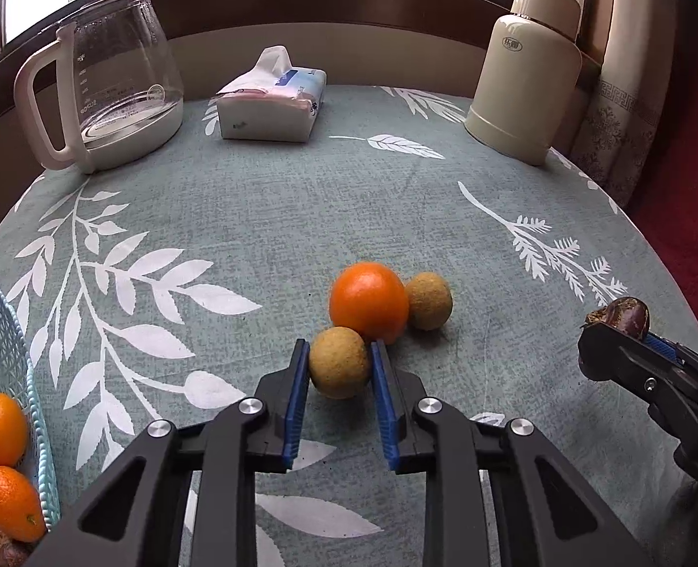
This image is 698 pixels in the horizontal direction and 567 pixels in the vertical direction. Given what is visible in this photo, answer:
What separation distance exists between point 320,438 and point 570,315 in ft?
0.588

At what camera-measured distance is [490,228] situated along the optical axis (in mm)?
214

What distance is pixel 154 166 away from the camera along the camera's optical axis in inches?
8.98

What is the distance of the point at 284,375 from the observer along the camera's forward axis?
0.101m

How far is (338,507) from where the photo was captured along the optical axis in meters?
0.099

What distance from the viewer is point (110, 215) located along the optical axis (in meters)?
0.180

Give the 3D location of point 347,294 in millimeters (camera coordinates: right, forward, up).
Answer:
(-1, 131, -5)

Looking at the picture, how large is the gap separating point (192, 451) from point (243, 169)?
214mm

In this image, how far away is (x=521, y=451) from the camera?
0.059m

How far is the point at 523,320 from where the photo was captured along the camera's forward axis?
0.541ft

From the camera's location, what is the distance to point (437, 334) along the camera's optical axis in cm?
15.7

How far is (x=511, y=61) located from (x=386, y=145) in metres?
0.197

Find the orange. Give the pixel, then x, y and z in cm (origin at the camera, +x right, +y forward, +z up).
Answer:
(368,302), at (0.8, 12.8, -0.8)

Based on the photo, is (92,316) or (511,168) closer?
(92,316)

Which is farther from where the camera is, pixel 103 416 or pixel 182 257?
pixel 182 257

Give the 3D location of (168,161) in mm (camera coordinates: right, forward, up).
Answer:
(-168, 233, 113)

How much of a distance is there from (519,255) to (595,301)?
0.260 ft

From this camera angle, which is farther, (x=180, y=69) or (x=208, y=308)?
(x=180, y=69)
